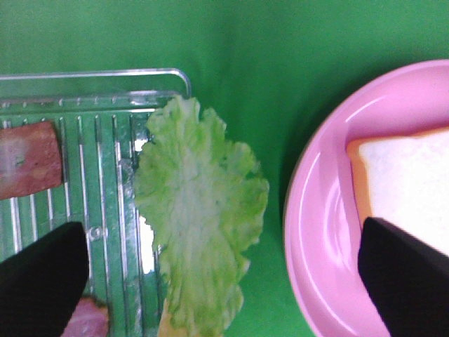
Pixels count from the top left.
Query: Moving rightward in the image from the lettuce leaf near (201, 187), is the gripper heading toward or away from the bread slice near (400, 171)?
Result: toward
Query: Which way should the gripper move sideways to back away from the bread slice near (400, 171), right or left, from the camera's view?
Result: left
